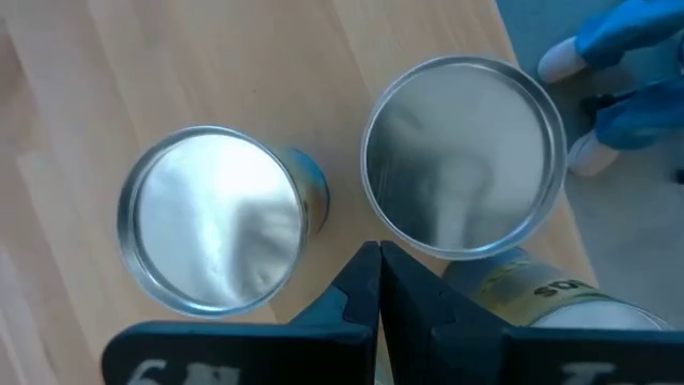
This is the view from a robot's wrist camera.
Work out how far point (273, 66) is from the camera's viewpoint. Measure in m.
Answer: It's 0.210 metres away.
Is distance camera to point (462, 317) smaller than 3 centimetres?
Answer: No.
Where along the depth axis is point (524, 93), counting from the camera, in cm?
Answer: About 11.3 centimetres from the camera.
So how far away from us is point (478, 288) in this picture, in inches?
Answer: Roughly 6.4 inches from the viewpoint.
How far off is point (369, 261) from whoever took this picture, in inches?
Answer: That's 3.4 inches.
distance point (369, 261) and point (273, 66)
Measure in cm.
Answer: About 16.3 centimetres apart.
